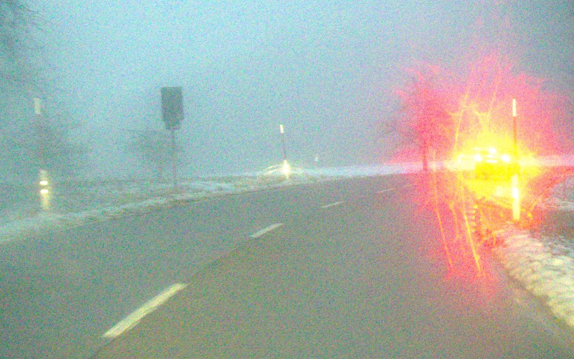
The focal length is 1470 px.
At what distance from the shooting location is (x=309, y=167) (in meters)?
55.0

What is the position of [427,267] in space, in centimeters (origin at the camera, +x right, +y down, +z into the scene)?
(175, 108, 1817)

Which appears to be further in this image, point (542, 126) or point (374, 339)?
point (542, 126)

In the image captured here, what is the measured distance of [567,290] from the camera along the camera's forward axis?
14.3 metres

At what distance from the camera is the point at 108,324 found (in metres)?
12.6

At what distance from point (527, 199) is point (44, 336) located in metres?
15.7

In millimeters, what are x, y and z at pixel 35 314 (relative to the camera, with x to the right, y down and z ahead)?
(-2222, 1185, 13064)

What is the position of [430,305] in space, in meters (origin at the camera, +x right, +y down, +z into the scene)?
(1.37, 1.19, 14.01)

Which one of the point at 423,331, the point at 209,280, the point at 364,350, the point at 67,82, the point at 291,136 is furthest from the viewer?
the point at 291,136

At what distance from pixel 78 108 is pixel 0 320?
15.3 meters

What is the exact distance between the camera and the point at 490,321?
1269cm

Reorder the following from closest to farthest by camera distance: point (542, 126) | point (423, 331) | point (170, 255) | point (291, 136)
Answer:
1. point (423, 331)
2. point (170, 255)
3. point (542, 126)
4. point (291, 136)

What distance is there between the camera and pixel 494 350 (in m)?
11.0

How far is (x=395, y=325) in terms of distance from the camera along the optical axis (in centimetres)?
1246

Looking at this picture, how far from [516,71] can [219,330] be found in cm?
1517

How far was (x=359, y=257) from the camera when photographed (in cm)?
1979

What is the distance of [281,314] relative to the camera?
13370mm

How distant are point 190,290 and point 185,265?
306cm

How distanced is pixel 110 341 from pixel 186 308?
82.0 inches

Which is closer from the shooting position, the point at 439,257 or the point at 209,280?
the point at 209,280

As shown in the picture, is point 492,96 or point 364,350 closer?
point 364,350

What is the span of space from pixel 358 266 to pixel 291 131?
36.2m

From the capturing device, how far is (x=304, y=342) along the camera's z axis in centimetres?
1144
